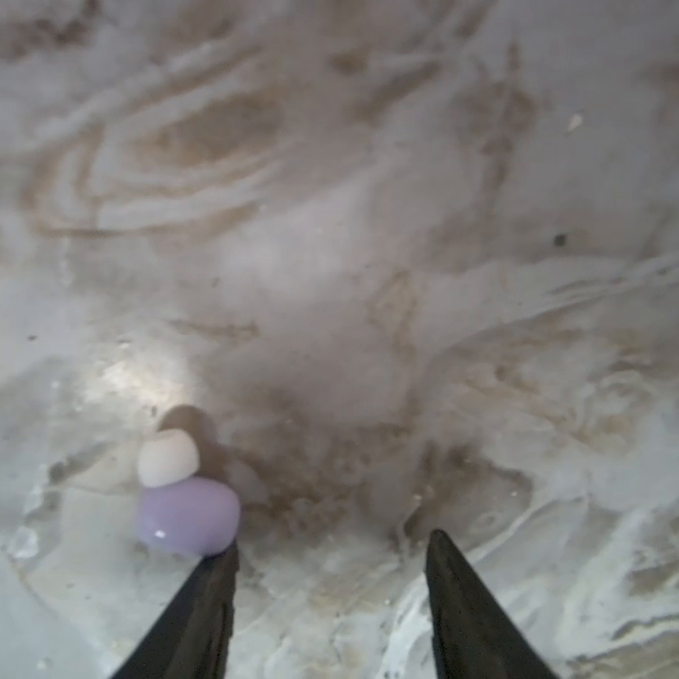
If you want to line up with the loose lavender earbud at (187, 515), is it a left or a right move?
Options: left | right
left
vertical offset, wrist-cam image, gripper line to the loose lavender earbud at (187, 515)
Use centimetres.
Up 1.7 cm.
